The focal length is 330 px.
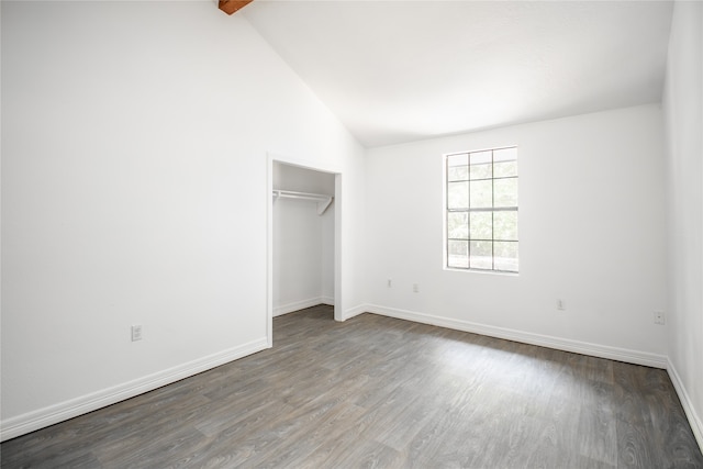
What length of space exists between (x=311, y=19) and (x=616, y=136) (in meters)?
3.21

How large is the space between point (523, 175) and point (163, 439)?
13.4 ft

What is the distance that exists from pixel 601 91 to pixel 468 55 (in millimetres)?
1307

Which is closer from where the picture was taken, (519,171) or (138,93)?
(138,93)

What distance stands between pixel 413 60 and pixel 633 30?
170 cm

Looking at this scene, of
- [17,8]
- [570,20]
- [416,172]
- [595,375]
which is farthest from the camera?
[416,172]

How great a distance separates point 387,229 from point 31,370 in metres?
3.95

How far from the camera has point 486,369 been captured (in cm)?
308

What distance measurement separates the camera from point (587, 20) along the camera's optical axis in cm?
246

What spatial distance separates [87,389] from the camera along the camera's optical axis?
7.80 ft

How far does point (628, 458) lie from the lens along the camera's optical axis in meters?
1.88

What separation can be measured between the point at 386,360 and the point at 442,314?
57.8 inches

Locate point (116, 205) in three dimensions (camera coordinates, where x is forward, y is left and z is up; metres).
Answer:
(2.52, 1.78, 0.22)

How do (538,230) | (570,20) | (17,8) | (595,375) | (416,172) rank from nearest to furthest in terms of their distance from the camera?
(17,8), (570,20), (595,375), (538,230), (416,172)

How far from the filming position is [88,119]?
7.80 ft

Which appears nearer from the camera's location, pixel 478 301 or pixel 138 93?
pixel 138 93

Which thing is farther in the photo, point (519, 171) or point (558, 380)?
point (519, 171)

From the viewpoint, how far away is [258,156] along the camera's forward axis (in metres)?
3.53

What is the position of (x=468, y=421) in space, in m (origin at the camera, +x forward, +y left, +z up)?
(2.25, -0.80, -1.27)

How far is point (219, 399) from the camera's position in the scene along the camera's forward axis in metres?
2.55

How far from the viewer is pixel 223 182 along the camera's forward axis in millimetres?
3230

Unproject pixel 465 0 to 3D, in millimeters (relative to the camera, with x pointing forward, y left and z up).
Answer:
(2580, -886, 1824)

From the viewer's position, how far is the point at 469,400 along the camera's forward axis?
99.6 inches
